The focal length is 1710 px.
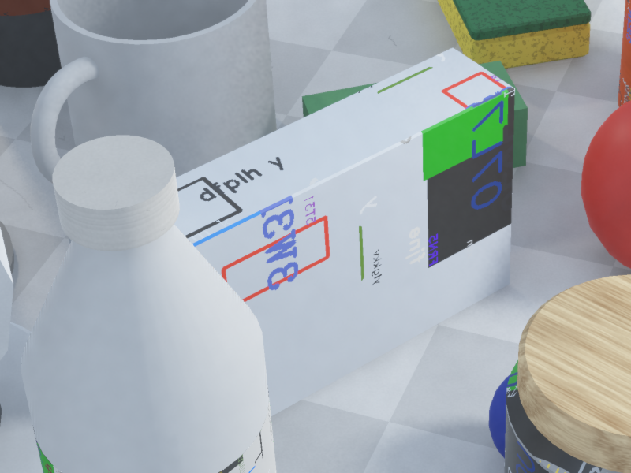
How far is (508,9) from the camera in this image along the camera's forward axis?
0.794 metres

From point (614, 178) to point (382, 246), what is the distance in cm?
9.5

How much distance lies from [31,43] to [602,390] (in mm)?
396

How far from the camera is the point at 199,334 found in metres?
0.436

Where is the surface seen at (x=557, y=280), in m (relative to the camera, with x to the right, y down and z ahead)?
(0.097, 0.018, 0.685)

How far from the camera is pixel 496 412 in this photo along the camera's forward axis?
0.591 m

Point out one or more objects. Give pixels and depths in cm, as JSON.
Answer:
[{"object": "box", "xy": [362, 219], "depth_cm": 60.8}]

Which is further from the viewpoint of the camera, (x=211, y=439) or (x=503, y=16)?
(x=503, y=16)

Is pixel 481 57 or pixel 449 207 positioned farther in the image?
pixel 481 57

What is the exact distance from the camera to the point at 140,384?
0.431 meters

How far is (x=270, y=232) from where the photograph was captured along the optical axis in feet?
1.910

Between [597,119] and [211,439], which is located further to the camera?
[597,119]

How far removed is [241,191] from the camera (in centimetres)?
58.3

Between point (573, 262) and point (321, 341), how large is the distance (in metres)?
0.123

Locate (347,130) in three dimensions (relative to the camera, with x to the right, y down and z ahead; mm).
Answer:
(11, -38, 607)

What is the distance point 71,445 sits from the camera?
17.45 inches

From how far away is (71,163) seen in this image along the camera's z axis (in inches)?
16.70

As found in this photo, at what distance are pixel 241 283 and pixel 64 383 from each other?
0.156m
